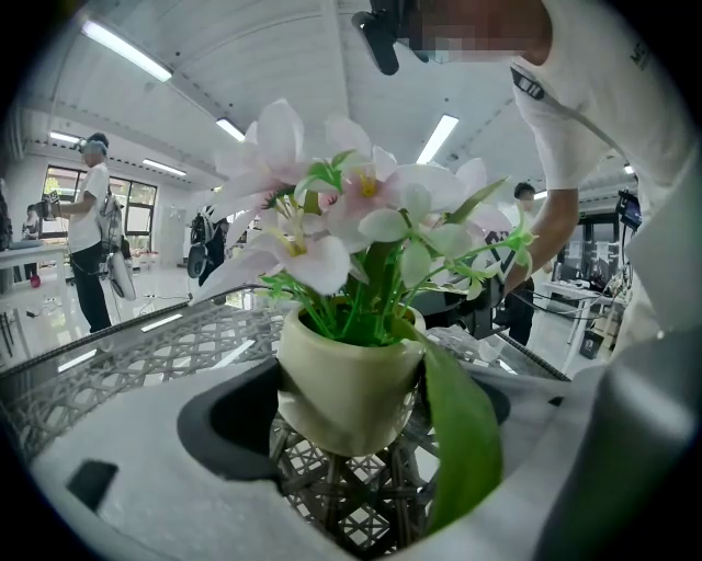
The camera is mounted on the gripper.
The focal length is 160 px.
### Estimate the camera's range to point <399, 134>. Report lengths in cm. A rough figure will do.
223 cm

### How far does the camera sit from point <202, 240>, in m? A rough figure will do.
1.72 m

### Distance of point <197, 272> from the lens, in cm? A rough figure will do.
176 cm

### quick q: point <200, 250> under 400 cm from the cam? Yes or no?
yes

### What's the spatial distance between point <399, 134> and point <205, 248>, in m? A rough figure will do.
3.45 m

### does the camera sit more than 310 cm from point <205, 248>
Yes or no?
no

